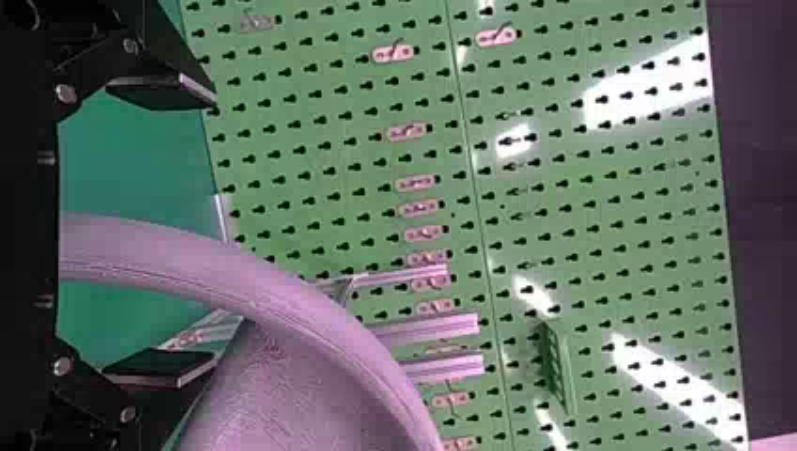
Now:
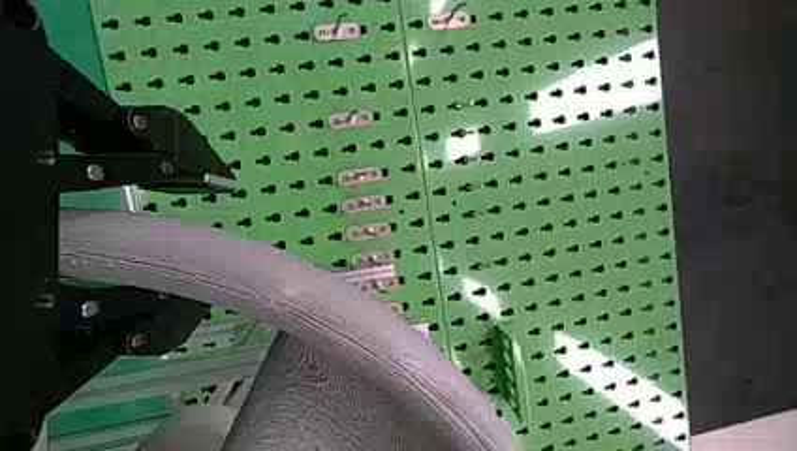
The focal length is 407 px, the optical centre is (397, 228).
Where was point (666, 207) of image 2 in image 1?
[718, 207]
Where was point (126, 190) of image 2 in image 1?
[217, 199]
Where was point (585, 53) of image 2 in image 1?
[631, 59]
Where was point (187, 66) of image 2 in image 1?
[264, 91]
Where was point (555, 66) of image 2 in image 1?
[601, 74]
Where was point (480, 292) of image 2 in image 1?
[527, 289]
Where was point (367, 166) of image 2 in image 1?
[421, 174]
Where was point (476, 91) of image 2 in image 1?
[522, 101]
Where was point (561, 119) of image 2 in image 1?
[607, 124]
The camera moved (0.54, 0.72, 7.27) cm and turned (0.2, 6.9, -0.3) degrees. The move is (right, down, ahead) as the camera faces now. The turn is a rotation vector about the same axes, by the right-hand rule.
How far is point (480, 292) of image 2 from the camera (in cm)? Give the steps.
In image 1: (527, 289)
Lens distortion: small
Corrected for the turn = (527, 289) rotated by (-0.2, -6.9, 0.3) degrees = (474, 289)
Shift in x = 474 - 480 = -6 px, too small to triangulate
Estimated depth ≈ 78.8 cm
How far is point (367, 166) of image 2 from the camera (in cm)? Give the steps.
In image 1: (421, 174)
Lens distortion: small
Corrected for the turn = (421, 174) rotated by (-0.2, -6.9, 0.3) degrees = (372, 175)
Shift in y = 175 - 166 = 9 px, too small to triangulate
Estimated depth ≈ 72.6 cm
